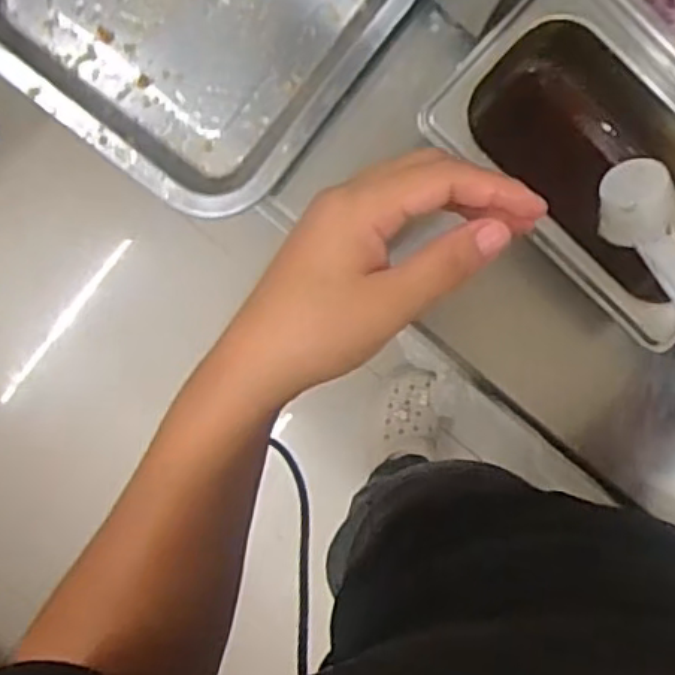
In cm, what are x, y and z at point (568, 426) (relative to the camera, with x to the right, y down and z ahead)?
(22.3, 8.6, 79.4)

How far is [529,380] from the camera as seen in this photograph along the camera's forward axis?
789 mm

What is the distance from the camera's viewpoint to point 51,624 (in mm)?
374

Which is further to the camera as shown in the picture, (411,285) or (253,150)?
(253,150)

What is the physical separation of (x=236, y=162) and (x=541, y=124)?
18.7 centimetres

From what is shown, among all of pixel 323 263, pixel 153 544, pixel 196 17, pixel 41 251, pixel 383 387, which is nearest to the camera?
pixel 323 263

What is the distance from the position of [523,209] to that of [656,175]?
0.496ft

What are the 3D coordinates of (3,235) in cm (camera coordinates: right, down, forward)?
(-55.6, -17.0, 143.1)

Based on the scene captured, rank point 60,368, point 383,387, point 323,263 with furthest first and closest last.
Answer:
point 60,368
point 383,387
point 323,263

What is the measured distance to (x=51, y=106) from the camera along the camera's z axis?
46.5cm

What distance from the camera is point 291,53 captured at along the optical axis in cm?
47.7

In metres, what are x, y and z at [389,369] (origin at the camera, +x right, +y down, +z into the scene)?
(0.074, 0.046, 1.194)

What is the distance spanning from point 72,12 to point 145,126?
0.071 m

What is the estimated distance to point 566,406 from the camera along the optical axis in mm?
790

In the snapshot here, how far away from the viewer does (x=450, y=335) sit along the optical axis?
0.775 meters

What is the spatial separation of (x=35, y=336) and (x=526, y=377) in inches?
43.96

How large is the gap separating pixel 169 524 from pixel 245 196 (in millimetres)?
196

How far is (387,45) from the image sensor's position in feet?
1.528

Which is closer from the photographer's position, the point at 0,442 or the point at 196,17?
the point at 196,17

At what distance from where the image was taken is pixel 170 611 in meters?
0.347

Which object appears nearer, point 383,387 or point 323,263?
point 323,263

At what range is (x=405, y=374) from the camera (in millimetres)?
1198

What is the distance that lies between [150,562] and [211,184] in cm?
21.6
